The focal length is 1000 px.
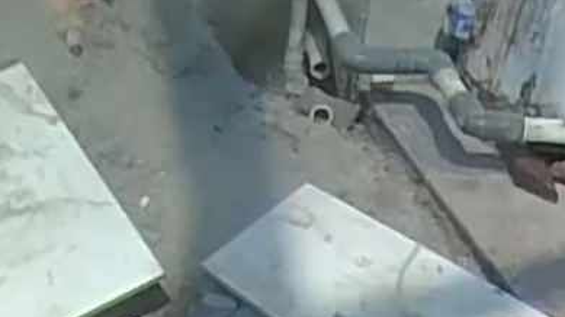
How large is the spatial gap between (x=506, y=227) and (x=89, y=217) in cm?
43.7

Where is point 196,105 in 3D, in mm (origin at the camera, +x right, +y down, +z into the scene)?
(-99, -61, 1173)

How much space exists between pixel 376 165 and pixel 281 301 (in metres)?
0.347

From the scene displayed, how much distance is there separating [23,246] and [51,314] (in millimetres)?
107

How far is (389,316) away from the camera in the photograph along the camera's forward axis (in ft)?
2.878

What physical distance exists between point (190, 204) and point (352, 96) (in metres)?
0.393

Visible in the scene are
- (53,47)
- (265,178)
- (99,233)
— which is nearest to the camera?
(99,233)

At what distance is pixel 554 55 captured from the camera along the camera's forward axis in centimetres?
112.3

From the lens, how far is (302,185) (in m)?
1.035

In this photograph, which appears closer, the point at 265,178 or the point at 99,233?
the point at 99,233

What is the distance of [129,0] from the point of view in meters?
1.256

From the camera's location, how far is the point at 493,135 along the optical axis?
3.558 ft

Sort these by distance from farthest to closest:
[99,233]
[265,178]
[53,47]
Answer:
[53,47] → [265,178] → [99,233]

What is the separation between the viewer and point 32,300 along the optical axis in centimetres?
87.6

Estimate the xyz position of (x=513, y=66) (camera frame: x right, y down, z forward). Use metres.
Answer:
(0.265, -0.105, 1.150)

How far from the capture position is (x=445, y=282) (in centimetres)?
91.1

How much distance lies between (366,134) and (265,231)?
1.139ft

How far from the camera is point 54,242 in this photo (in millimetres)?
933

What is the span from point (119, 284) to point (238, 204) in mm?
190

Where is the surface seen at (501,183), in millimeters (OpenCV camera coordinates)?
(247, 29, 1119)

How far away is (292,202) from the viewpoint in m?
1.012

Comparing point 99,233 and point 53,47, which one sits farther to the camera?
point 53,47
